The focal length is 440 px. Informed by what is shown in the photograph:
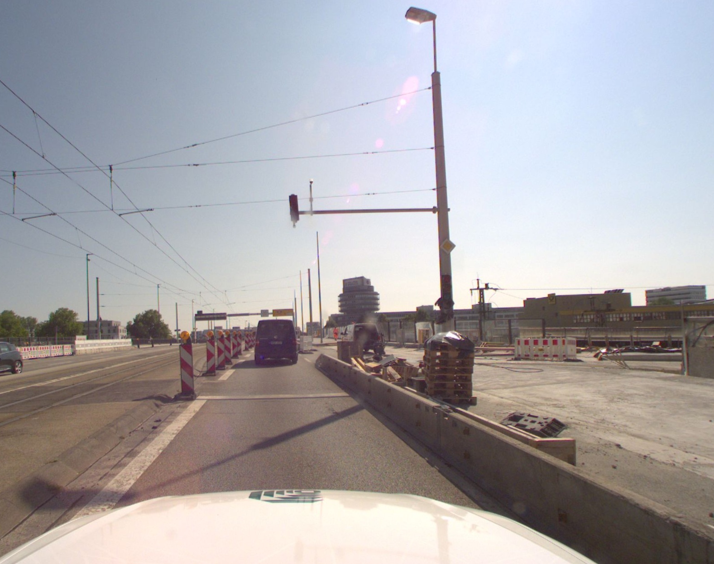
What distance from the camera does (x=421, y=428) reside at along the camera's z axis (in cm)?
600

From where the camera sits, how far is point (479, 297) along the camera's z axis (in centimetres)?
4718

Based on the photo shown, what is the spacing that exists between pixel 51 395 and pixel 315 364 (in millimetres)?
10676

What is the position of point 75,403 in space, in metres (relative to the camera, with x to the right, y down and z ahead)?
(-5.62, 2.37, 7.81)

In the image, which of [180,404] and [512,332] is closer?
[180,404]

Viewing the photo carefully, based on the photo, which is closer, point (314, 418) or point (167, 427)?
point (167, 427)

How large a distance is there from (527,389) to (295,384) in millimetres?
5648

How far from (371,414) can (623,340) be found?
85.6ft

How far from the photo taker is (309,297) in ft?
194

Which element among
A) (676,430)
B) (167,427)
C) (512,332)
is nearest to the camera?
(167,427)

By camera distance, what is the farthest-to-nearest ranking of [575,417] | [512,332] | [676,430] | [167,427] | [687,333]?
[512,332] → [687,333] → [575,417] → [676,430] → [167,427]

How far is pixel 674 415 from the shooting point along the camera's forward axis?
7.96 m

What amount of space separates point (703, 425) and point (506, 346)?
24073mm

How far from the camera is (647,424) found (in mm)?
7380

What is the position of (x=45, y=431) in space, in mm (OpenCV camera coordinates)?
(-4336, 2033, 5329)

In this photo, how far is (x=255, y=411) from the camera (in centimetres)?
768

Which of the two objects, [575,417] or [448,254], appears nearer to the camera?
[575,417]

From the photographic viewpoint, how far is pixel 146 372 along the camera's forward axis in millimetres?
14133

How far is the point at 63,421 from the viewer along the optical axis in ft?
19.6

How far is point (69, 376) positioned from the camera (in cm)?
1321

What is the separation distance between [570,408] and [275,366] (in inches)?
436

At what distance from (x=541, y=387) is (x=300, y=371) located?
7376mm

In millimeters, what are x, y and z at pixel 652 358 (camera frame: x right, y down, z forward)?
(13568, 3656, 23186)
